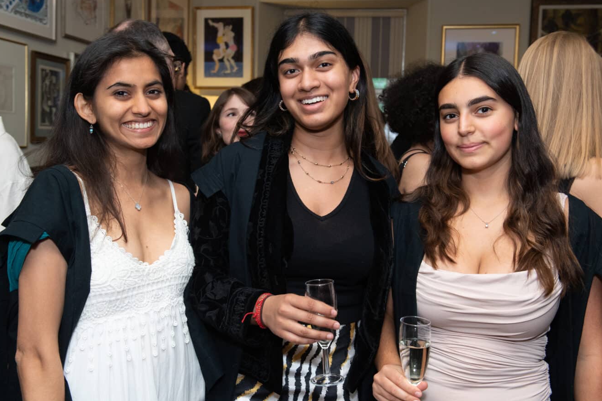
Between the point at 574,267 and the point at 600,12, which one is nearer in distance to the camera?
the point at 574,267

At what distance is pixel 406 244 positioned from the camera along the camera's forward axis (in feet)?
6.11

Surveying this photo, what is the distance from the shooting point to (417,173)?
2781 millimetres

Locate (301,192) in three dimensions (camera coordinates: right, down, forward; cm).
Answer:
(0, -3, 187)

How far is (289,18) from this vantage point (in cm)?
189

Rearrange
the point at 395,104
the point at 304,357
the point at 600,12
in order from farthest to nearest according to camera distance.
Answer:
the point at 600,12
the point at 395,104
the point at 304,357

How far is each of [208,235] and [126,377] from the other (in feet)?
1.54

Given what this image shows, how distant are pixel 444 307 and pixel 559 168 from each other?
728 mm

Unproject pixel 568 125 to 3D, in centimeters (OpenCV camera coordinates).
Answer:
(97, -27, 211)

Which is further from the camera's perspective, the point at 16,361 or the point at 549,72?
the point at 549,72

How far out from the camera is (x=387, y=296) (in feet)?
6.01

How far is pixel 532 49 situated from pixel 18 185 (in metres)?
2.17

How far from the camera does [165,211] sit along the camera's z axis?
1843mm

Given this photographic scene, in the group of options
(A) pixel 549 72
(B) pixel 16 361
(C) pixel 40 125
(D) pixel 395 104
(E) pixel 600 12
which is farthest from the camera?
(E) pixel 600 12

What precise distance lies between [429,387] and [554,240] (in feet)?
1.90

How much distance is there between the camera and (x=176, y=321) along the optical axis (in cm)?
173

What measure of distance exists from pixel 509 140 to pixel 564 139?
432 millimetres

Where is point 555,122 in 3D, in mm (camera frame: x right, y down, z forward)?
(931, -284, 2126)

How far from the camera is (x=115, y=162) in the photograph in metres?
1.76

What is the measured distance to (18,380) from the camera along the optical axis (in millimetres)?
1561

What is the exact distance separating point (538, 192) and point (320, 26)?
2.82 feet

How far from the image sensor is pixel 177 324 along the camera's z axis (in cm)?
173

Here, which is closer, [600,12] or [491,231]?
[491,231]
